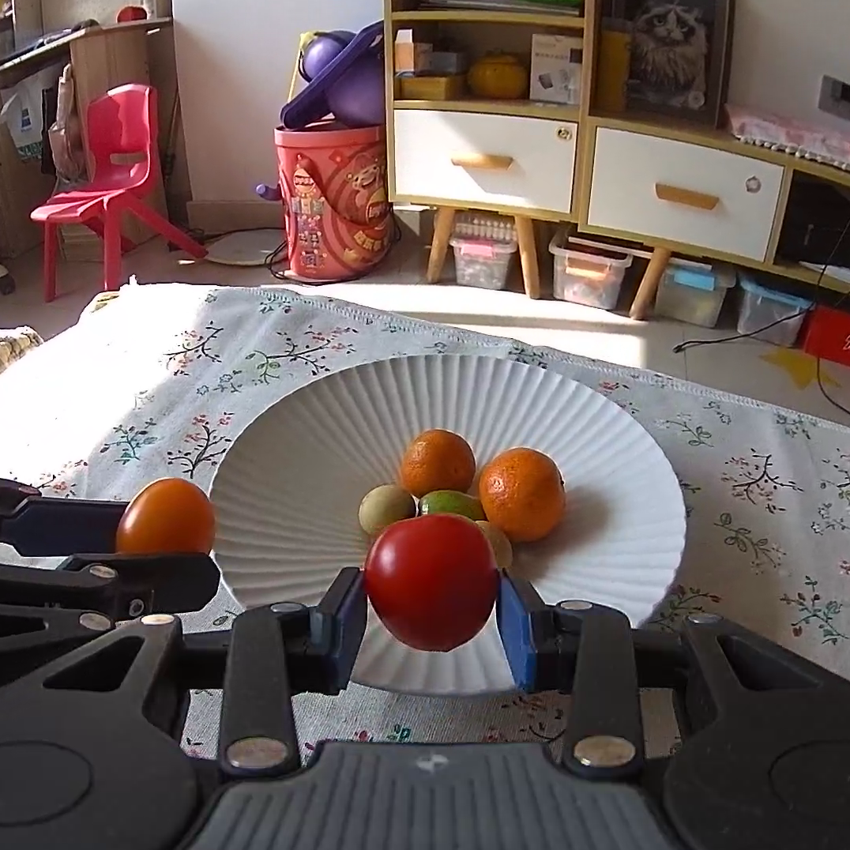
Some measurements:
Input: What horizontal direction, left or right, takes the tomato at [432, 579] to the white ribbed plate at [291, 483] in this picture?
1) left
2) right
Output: 1
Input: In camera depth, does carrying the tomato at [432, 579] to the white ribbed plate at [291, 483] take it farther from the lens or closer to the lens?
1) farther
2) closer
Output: 1
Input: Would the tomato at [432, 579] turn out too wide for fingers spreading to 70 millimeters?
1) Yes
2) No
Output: 2
